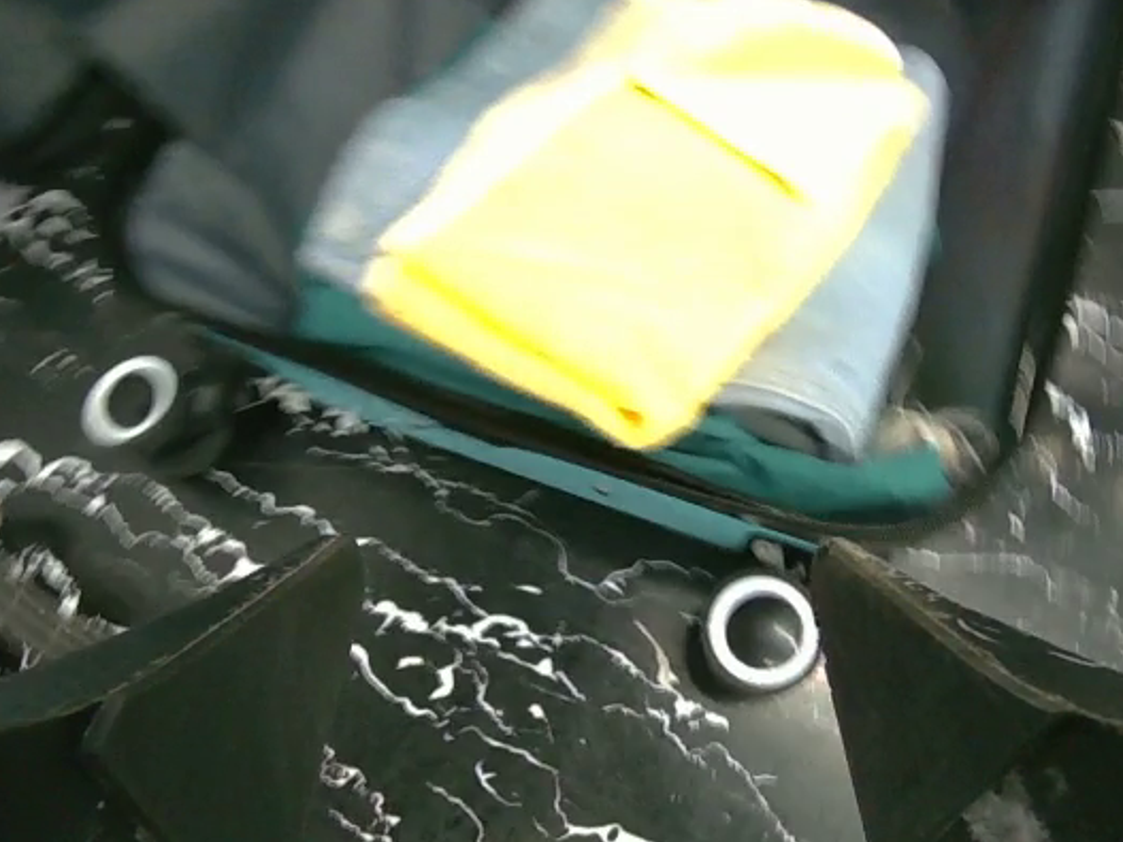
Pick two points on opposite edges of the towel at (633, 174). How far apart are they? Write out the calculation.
Physical size ≈ 13.7 cm
Edges: (529, 86), (793, 308)
Size in pixels = √((793 − 529)² + (308 − 86)²) = 345 px
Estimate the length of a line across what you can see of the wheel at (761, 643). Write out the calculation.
Physical size ≈ 5.2 cm
Edges: (761, 572), (761, 693)
Size in pixels = 693 − 572 = 121 px
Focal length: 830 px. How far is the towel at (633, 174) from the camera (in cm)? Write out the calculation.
Depth = focal length × physical size / size in pixels = 830 × 13.7 / 345 = 33.0 cm
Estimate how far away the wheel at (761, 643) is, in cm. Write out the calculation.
Depth = focal length × physical size / size in pixels = 830 × 5.2 / 121 = 35.7 cm
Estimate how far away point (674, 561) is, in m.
0.420
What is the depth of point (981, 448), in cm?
30.7
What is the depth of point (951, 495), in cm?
30.4
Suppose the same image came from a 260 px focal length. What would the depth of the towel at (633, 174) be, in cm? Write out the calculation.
Depth = focal length × physical size / size in pixels = 260 × 13.7 / 345 = 10.3 cm
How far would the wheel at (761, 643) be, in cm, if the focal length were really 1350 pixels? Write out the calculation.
Depth = focal length × physical size / size in pixels = 1350 × 5.2 / 121 = 58.0 cm
